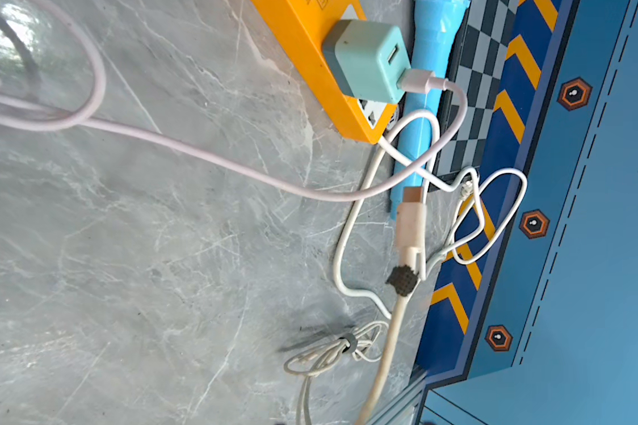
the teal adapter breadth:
5.3 centimeters.
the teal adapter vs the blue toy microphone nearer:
The teal adapter.
